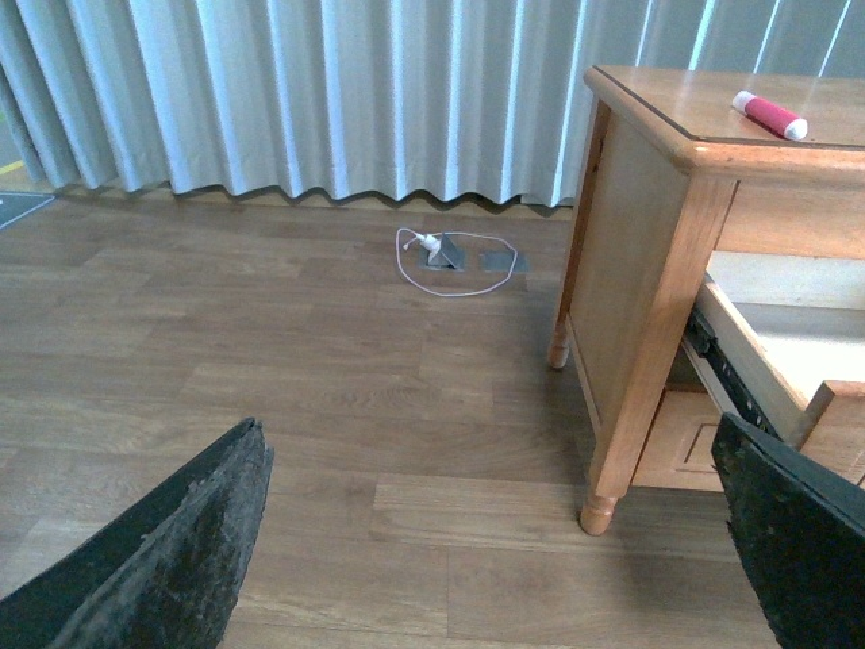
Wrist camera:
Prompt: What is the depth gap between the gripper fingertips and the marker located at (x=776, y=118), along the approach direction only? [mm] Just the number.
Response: 364

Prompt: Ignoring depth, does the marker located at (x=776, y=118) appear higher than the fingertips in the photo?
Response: yes

